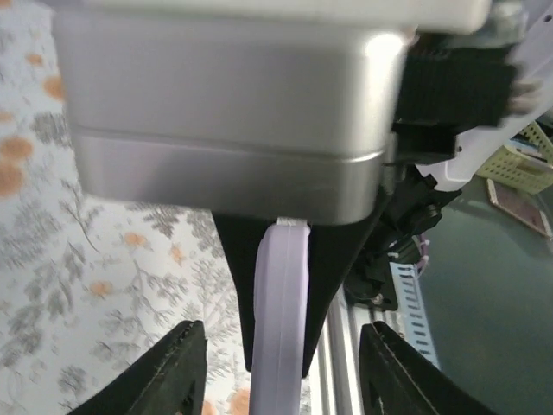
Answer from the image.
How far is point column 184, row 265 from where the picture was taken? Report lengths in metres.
0.371 metres.
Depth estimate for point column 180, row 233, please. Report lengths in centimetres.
38.9 centimetres.
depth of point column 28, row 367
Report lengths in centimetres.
26.9 centimetres.
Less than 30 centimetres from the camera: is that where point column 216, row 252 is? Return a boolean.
False
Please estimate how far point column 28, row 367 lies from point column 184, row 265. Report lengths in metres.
0.147 metres.
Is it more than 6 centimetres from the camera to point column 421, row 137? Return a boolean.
True
